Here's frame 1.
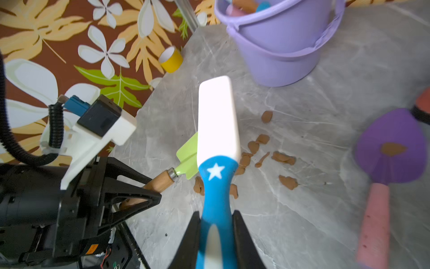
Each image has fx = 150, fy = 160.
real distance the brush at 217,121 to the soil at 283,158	21 centimeters
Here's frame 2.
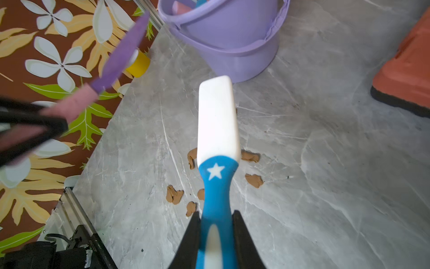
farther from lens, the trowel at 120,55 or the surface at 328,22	the surface at 328,22
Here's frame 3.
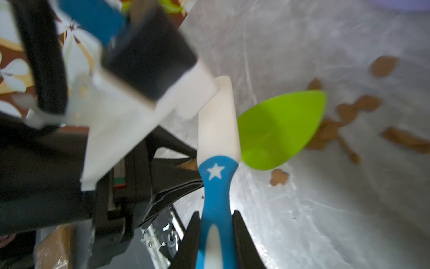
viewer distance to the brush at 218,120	13 centimeters
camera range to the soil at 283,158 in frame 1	28 centimeters
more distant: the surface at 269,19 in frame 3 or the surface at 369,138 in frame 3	the surface at 269,19 in frame 3
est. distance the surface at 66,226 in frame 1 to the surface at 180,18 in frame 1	78 centimeters
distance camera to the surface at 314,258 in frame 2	20 centimeters
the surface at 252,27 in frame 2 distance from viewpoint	23 centimeters
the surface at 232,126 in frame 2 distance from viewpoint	12 centimeters
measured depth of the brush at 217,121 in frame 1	13 centimeters
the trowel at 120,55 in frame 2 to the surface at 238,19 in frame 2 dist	16 centimeters
